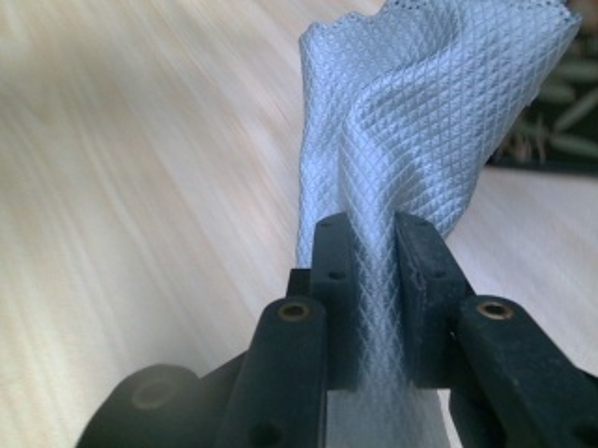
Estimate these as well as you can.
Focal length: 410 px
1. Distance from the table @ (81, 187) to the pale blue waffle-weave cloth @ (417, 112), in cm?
15.9 centimetres
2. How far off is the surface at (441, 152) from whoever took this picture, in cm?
9.5 centimetres
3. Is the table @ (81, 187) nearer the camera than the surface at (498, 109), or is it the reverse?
The surface at (498, 109)
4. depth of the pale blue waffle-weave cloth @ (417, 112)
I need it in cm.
9.3 centimetres
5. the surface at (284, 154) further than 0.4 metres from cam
No
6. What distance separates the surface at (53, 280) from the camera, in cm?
17.7 centimetres
